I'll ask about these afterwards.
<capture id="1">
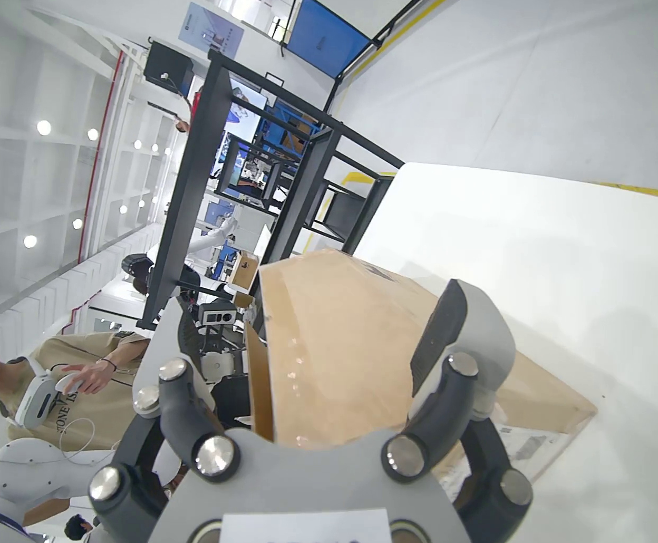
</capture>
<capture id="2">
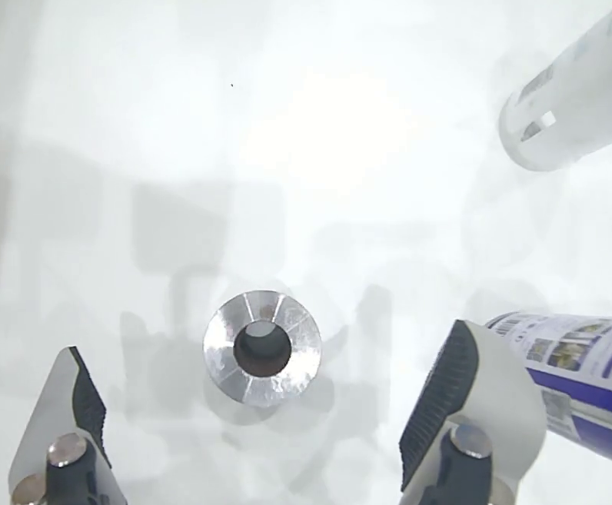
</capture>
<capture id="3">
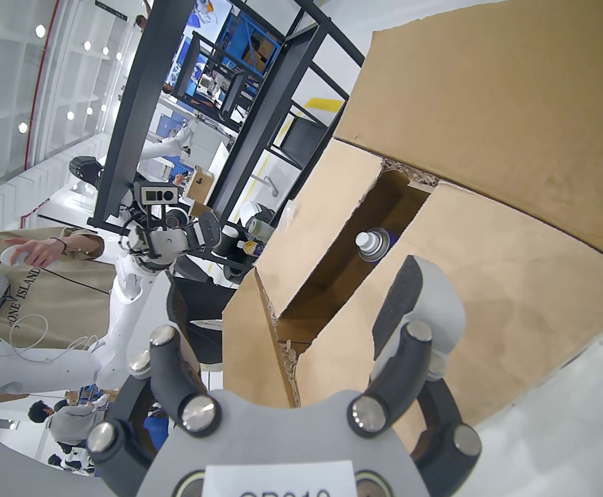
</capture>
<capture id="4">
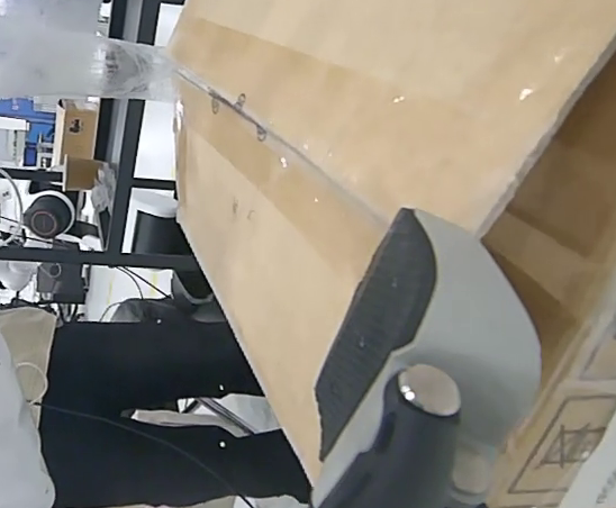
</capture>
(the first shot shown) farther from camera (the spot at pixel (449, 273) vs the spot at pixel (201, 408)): The spot at pixel (449, 273).
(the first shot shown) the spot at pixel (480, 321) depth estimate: 8.0 cm.
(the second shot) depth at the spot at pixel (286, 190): 17.1 cm.
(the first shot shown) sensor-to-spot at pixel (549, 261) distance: 27.1 cm.
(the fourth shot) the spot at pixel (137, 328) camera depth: 96.5 cm.
